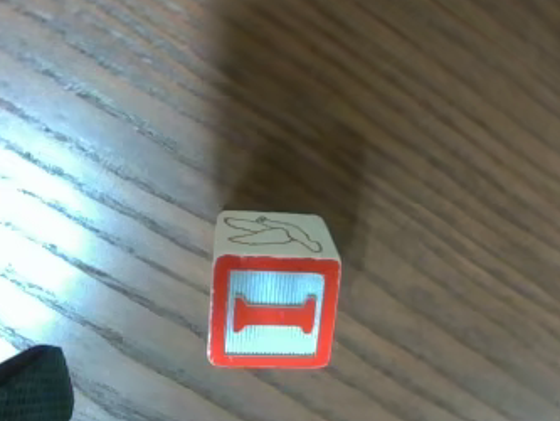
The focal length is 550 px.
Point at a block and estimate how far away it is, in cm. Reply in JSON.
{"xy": [274, 290], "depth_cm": 12.8}
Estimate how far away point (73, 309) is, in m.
0.155
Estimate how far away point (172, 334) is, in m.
0.162
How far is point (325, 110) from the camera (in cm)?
14.9
